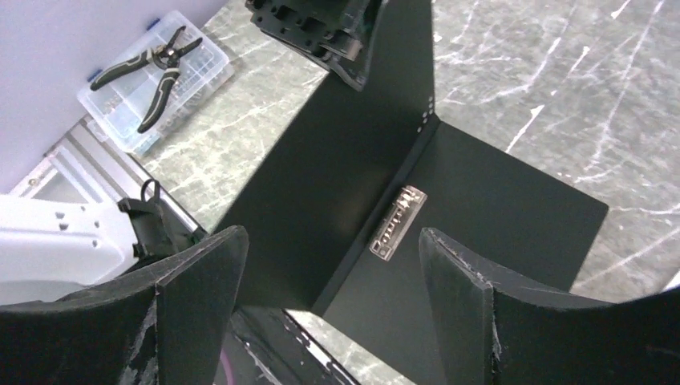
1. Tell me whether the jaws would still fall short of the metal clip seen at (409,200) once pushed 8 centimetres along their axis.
yes
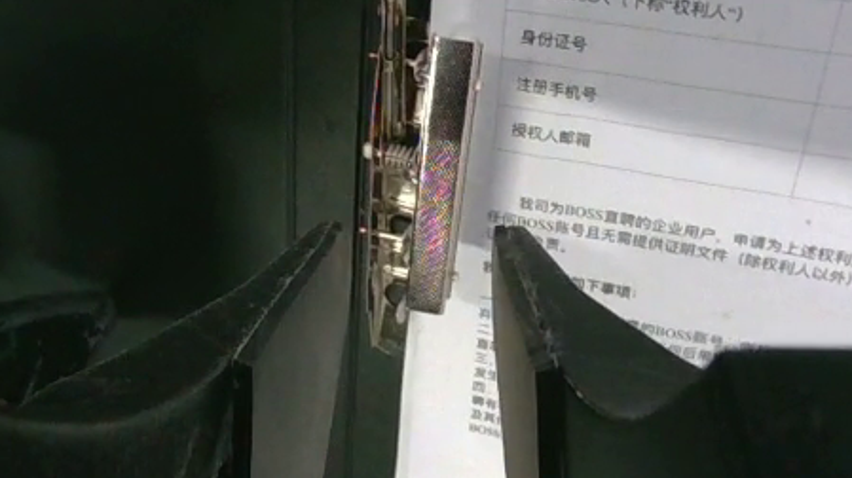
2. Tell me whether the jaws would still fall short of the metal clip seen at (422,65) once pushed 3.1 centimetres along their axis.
yes
